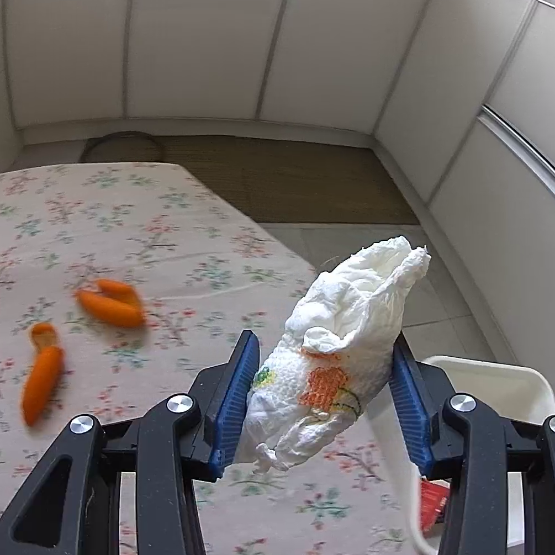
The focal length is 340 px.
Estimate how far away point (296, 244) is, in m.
0.787
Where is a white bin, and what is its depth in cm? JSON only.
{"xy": [518, 392], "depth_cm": 38.2}
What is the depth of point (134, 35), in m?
0.638
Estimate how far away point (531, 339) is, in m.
0.573
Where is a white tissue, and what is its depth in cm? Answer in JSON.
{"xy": [328, 364], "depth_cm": 9.6}
